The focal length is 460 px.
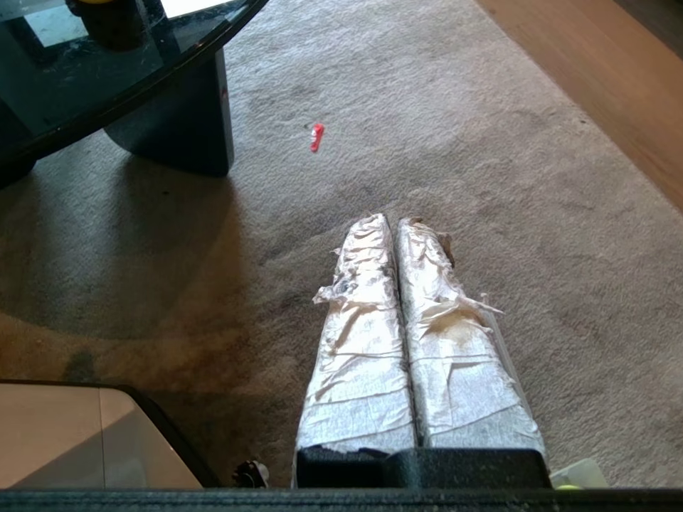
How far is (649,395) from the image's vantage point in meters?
0.672

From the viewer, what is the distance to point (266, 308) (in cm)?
73.4

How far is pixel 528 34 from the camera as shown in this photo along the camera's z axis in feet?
3.378

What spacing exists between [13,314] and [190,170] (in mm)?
365

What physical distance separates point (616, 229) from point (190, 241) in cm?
75.0

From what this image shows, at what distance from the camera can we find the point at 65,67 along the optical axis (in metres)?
0.378

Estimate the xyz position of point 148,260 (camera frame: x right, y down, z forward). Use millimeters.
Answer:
(-324, 8, 773)

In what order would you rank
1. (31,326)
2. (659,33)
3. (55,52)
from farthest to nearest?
1. (659,33)
2. (31,326)
3. (55,52)

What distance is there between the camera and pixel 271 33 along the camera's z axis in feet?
3.367

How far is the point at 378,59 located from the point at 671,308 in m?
0.739

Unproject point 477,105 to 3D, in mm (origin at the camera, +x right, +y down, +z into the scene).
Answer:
(278, -308, 932)

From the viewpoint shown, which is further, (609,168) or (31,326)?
(609,168)

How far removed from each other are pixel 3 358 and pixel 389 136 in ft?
2.447

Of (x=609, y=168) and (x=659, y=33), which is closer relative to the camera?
(x=609, y=168)

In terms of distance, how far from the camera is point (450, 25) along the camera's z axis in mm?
1042

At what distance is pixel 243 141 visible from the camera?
0.885 m

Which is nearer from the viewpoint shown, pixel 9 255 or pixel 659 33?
pixel 9 255

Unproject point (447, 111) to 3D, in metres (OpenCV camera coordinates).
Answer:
(0.214, -0.293, 0.923)

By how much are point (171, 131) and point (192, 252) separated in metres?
0.200

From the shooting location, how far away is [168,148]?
79.0 cm

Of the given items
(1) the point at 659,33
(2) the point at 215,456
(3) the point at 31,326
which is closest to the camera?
(2) the point at 215,456

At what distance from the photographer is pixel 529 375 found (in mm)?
685

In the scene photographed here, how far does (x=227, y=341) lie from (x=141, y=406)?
0.281m
